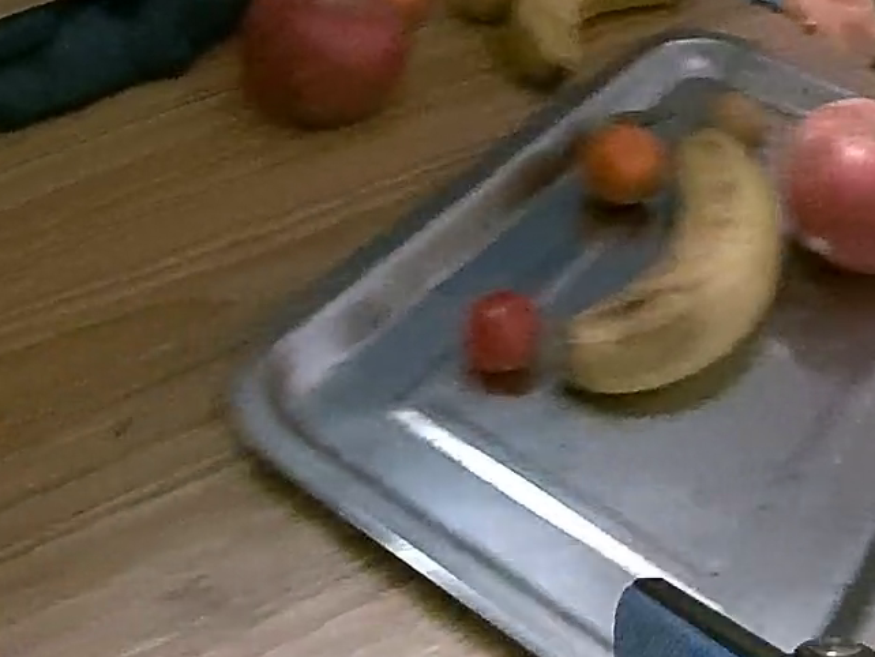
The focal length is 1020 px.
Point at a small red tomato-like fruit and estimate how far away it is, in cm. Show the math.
Pixel: (502, 334)
Edges: (496, 385), (508, 290)
Size in the image = sqrt((508 - 496)^2 + (385 - 290)^2) = 96 px
Physical size ≈ 2.9 cm
Distance = focal length * physical size / size in the image = 1020 * 2.9 / 96 = 30.8 cm
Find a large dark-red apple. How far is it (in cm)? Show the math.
Pixel: (322, 47)
Edges: (243, 23), (398, 80)
Size in the image = sqrt((398 - 243)^2 + (80 - 23)^2) = 165 px
Physical size ≈ 6.7 cm
Distance = focal length * physical size / size in the image = 1020 * 6.7 / 165 = 41.4 cm
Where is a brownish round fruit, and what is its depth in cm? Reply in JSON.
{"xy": [739, 113], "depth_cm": 36.4}
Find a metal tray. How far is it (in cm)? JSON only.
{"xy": [709, 479], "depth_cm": 27.6}
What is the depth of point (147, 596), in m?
0.269
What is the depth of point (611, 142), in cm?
35.2
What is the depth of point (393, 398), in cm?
30.9
